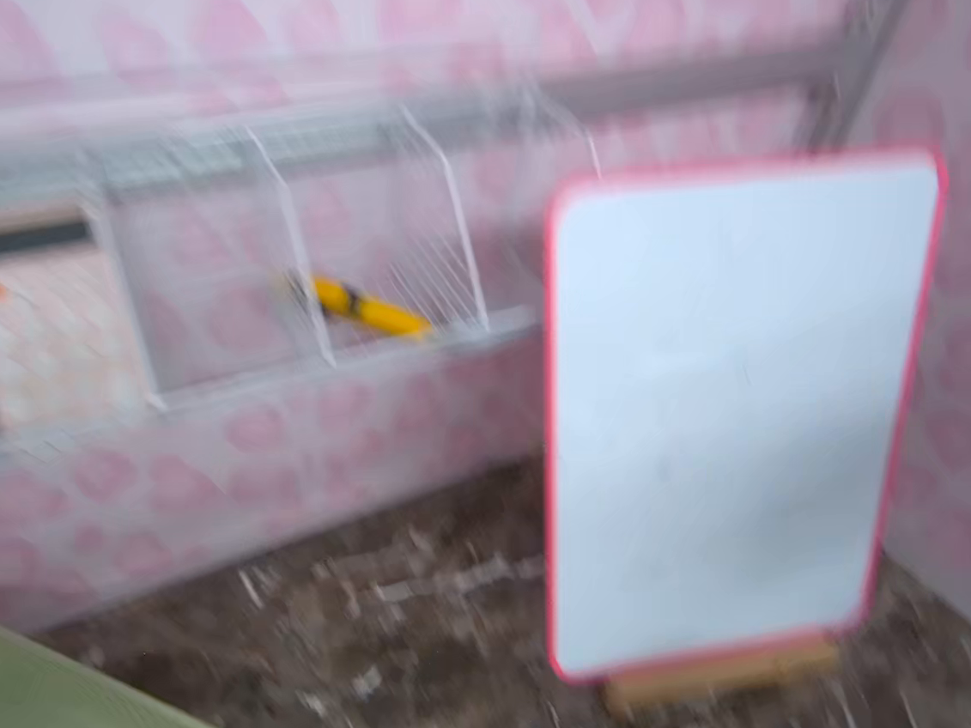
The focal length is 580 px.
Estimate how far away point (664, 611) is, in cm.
42.2
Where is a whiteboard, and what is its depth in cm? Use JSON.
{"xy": [737, 284], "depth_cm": 35.0}
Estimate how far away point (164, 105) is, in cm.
41.1
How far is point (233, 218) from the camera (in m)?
0.447
